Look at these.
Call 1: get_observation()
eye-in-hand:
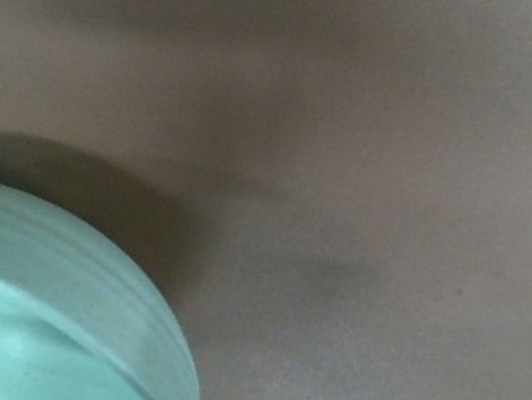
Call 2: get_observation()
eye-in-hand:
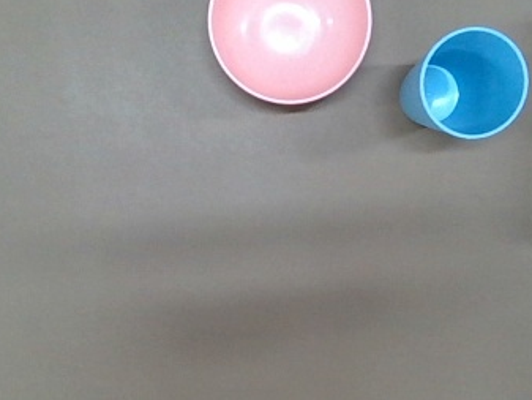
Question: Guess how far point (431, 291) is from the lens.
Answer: 589 mm

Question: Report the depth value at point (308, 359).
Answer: 587 mm

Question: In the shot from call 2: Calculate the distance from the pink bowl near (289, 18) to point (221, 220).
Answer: 192 mm

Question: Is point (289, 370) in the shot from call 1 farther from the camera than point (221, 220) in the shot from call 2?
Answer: no

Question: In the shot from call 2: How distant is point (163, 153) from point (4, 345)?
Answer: 238 mm

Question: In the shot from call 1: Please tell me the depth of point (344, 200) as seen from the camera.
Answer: 160 mm

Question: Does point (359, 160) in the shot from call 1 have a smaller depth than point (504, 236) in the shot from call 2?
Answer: yes

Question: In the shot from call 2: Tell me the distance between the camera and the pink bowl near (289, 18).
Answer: 546 mm

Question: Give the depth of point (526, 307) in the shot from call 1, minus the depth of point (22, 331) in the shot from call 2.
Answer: -400 mm

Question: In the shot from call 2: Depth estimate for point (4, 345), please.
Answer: 568 mm

